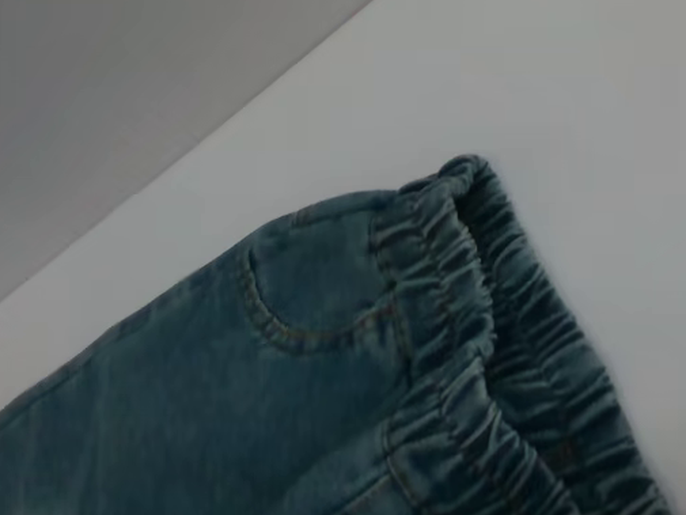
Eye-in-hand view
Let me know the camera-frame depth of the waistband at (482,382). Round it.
26 cm
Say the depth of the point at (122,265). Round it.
48 cm
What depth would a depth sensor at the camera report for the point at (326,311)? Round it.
34 cm
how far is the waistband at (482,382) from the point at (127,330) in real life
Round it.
23 cm
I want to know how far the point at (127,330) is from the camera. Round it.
43 cm
